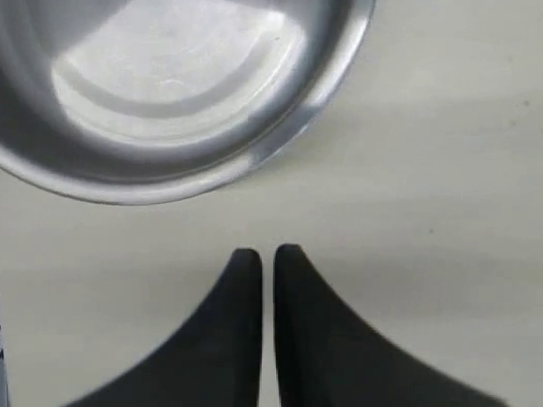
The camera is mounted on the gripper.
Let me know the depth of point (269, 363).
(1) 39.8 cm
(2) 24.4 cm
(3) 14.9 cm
2
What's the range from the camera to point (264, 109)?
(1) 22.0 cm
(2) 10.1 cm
1
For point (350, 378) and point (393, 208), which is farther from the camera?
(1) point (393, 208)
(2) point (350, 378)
1
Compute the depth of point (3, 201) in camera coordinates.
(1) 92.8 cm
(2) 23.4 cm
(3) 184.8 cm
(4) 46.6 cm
2
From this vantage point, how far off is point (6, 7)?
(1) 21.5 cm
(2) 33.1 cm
1
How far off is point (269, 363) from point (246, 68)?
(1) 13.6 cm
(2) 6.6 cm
1
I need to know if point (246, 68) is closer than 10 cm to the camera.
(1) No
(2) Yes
1
